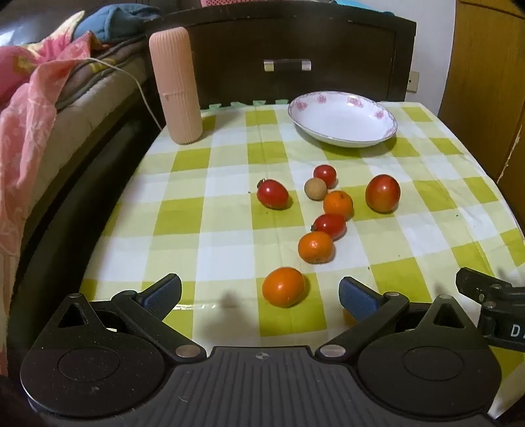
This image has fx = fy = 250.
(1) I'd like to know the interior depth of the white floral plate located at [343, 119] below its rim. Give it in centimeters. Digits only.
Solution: 2.9
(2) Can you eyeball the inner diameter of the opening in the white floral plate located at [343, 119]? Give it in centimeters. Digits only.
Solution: 16.8
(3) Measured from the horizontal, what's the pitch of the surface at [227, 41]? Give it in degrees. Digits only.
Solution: 89
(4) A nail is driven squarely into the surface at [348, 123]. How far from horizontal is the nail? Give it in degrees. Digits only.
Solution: 85
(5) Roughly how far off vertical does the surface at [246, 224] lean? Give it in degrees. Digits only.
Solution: 90
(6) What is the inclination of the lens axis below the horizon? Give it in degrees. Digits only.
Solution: 48
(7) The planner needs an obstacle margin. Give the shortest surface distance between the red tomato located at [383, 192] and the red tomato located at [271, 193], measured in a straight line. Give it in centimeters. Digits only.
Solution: 9.0
